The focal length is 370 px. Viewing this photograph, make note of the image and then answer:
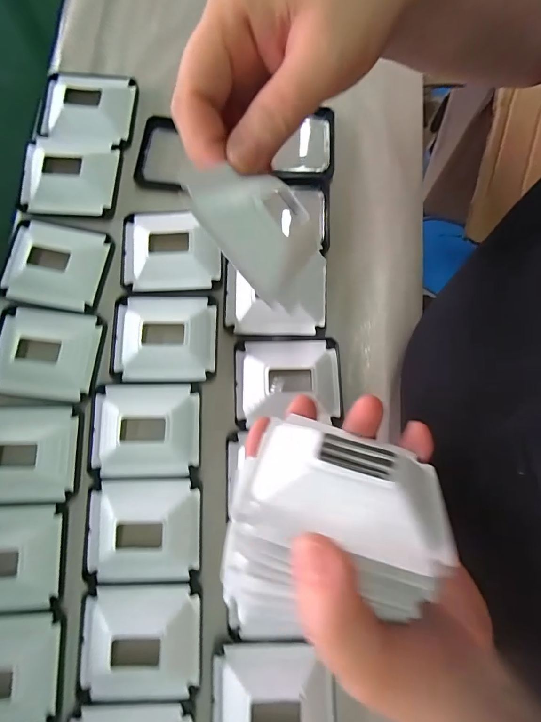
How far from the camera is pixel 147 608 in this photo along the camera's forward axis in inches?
9.54

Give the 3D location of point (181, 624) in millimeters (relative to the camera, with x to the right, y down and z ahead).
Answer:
(-58, 172, 240)

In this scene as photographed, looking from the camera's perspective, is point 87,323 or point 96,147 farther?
point 96,147

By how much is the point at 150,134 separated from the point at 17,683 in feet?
1.358

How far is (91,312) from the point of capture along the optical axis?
0.289 metres

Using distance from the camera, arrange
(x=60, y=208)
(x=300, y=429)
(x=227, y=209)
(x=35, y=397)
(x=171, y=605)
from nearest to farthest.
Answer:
(x=227, y=209) → (x=300, y=429) → (x=171, y=605) → (x=35, y=397) → (x=60, y=208)

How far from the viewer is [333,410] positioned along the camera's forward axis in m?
0.273

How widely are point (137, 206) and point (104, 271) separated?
62 millimetres

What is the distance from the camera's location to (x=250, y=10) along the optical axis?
0.468 ft

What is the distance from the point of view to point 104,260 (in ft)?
0.963

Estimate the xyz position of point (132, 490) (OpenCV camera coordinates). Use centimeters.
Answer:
(-9.7, 9.1, 25.9)

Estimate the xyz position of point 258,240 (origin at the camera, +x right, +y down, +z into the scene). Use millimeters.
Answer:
(-5, -46, 141)

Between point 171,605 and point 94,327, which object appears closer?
point 171,605

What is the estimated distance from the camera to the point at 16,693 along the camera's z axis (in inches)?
9.21

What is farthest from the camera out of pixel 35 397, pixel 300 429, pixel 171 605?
pixel 35 397

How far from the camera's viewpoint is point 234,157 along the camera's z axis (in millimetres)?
162

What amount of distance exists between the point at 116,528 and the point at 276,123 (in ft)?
0.832

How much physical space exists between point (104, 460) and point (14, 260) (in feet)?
0.577

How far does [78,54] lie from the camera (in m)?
0.329

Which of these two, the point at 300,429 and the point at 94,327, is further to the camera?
the point at 94,327

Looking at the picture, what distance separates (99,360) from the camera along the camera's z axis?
0.918 feet

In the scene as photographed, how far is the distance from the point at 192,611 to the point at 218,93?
0.296 metres

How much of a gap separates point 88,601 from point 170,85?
1.395 ft
